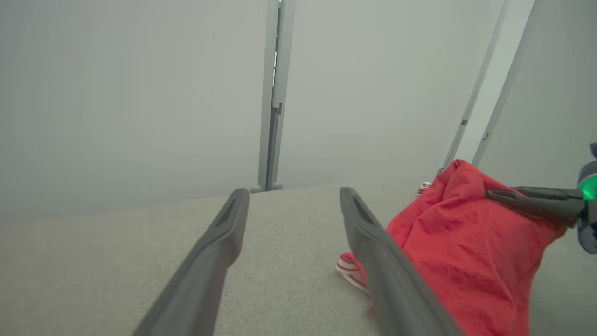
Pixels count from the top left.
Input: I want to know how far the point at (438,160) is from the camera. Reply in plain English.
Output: The point at (438,160) sits about 111.9 cm away.
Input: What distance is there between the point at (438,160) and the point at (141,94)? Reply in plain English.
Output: I'd say 121.3 cm.
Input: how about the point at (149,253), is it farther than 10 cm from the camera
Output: yes
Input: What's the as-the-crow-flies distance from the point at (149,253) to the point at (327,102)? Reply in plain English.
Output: Roughly 61.7 cm in a straight line.
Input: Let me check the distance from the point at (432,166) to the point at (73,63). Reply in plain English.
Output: It's about 130.5 cm.
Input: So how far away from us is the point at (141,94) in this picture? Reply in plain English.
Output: The depth is 49.4 cm.
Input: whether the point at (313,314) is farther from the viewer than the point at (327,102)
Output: no
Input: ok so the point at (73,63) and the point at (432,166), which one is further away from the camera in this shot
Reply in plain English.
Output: The point at (432,166) is deeper.
